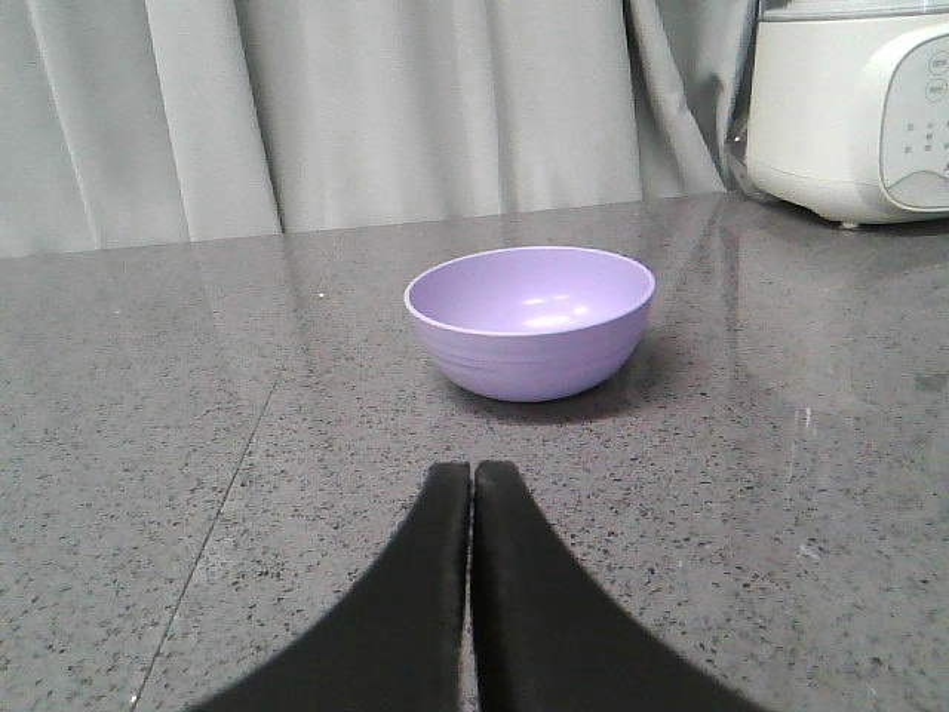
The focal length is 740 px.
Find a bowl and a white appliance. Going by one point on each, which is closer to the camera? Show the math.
Bowl: pixel (533, 318), depth ≈ 44.9 cm
White appliance: pixel (853, 111), depth ≈ 56.8 cm
Compare the depths: 44.9 < 56.8
Closer: bowl
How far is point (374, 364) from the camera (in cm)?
45.7
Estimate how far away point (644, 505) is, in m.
0.31
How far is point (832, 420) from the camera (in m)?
0.36
